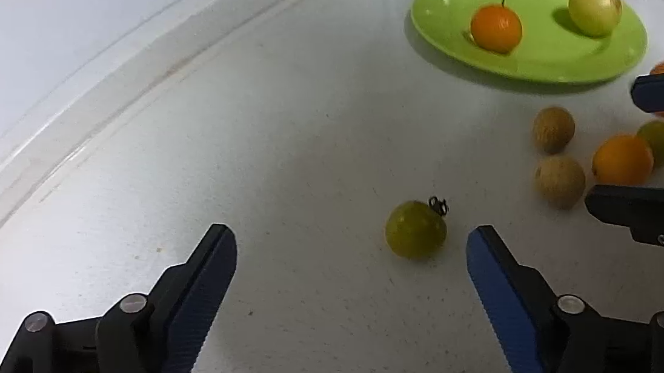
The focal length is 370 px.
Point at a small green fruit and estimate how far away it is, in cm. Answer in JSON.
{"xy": [415, 228], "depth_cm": 16.3}
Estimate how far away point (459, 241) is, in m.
0.176
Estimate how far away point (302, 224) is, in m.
0.203
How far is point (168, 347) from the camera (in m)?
0.061
